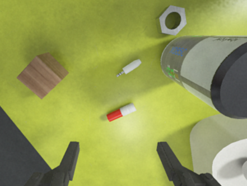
TCP to the nut located at (178, 18) along tool axis:
11 centimeters
the nut located at (178, 18) offset from gripper (L/R):
right: 8 centimeters
the plug located at (130, 67) along-axis offset from the gripper tips:
11 centimeters
fingers to the battery located at (121, 112) forward along the gripper's pointing direction:
10 centimeters
the cube located at (42, 75) lateral offset from the fingertips:
left: 9 centimeters
fingertip move to the bin located at (232, 161) (L/R, U/D, F/B):
right: 24 centimeters, down: 14 centimeters and forward: 11 centimeters
the battery located at (121, 112) lateral side relative to the gripper:
right
the plug located at (130, 67) left or right of hand:
right
